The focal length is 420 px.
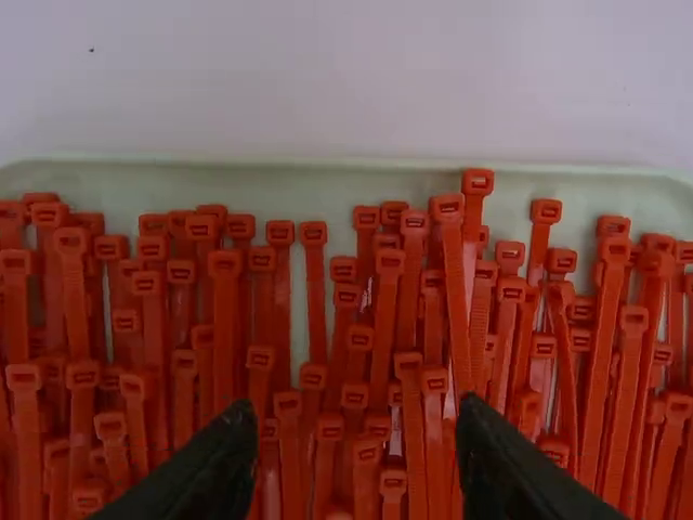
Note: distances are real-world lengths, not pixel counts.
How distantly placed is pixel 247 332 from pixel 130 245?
1.94 inches

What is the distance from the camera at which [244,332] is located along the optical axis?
14.4 centimetres

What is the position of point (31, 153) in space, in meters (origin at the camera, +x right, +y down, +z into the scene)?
(-0.110, -0.038, 0.142)

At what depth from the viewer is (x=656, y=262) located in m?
0.145

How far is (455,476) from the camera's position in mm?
141

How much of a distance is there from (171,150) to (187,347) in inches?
2.66

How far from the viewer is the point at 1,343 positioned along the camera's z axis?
13.2 cm

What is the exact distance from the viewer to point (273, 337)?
145 mm

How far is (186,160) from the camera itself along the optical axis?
0.138m

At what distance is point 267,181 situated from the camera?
14.4 cm

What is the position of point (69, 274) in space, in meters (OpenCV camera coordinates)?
(-0.091, 0.003, 0.133)

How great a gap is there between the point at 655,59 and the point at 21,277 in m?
0.231

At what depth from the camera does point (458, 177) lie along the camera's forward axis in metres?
0.141

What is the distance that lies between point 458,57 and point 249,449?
0.465ft

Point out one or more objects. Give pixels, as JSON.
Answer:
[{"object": "cable ties", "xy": [383, 294]}]
